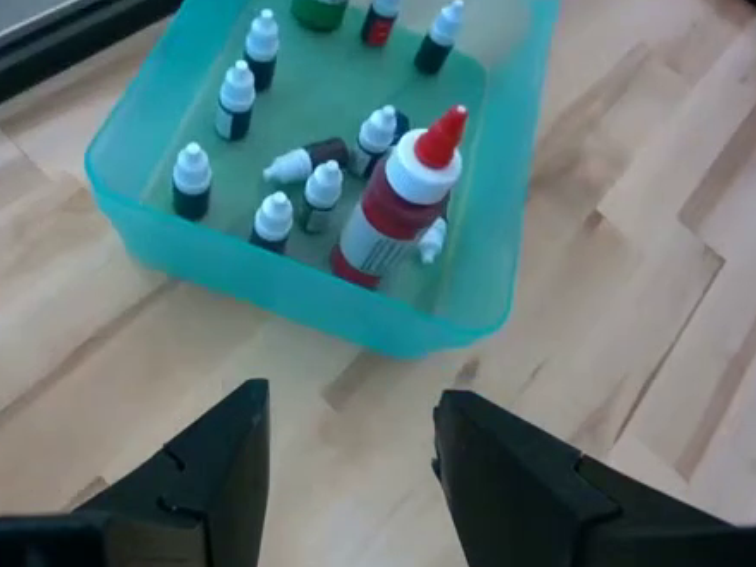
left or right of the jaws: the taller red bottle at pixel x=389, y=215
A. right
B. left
A
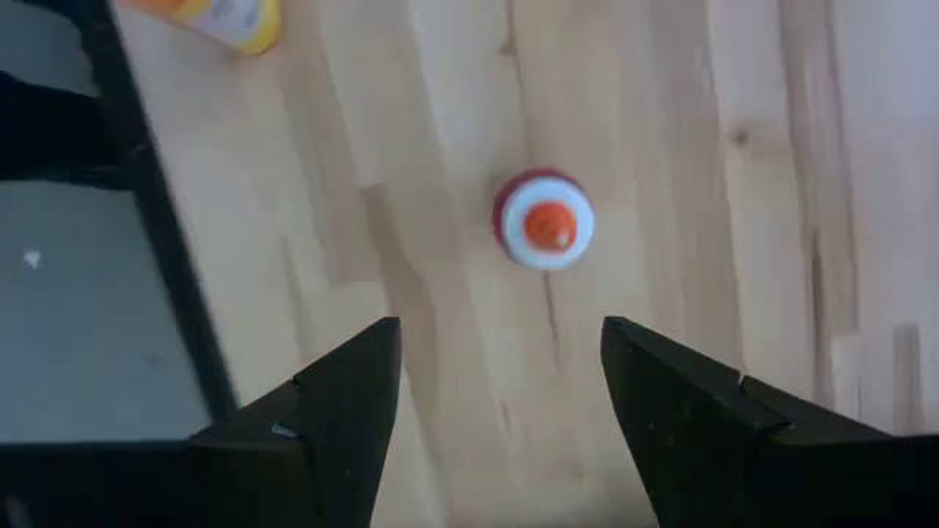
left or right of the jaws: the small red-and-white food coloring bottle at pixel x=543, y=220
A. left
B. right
B
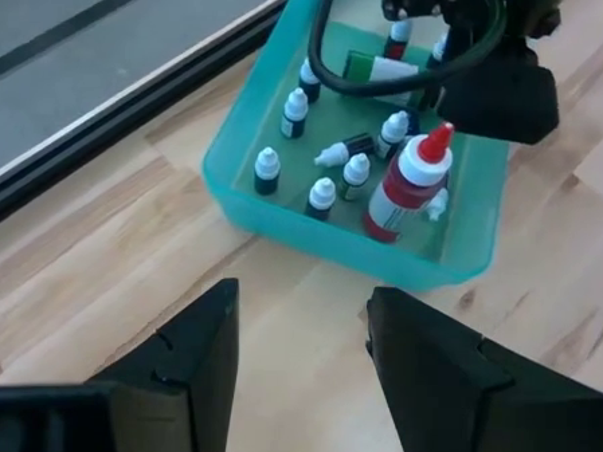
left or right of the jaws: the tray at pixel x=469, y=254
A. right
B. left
A
